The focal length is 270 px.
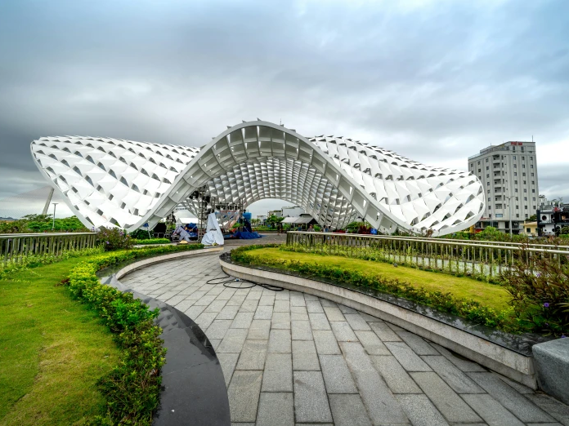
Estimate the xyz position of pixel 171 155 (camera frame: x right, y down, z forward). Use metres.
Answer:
(-13.88, -7.17, 33.45)

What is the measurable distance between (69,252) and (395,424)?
43.3ft

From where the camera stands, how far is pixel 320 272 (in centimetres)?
764

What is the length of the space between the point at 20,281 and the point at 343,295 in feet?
25.5

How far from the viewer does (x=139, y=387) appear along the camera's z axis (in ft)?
7.60

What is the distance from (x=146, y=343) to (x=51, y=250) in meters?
10.3

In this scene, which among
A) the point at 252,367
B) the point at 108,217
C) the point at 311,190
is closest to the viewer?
the point at 252,367

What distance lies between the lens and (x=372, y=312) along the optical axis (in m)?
5.63

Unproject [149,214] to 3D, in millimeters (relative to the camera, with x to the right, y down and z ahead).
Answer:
(-12748, 89, 25760)

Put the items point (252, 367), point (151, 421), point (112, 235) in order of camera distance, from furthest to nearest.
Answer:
1. point (112, 235)
2. point (252, 367)
3. point (151, 421)

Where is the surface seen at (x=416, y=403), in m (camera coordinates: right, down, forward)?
(1.45, 2.08, 2.85)

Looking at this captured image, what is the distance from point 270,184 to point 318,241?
1385 inches

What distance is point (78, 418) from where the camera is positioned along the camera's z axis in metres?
2.11

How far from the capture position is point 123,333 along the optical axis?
350 centimetres

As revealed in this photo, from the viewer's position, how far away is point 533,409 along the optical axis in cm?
267

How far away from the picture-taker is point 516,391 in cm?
299

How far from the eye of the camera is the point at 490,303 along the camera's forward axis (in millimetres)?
4808

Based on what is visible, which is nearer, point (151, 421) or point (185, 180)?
point (151, 421)

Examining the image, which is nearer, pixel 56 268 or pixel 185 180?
pixel 56 268

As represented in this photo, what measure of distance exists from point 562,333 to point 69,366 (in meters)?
5.86

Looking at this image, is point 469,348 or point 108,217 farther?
point 108,217

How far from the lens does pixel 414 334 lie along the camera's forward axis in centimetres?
470

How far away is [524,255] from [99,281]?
10.9 meters
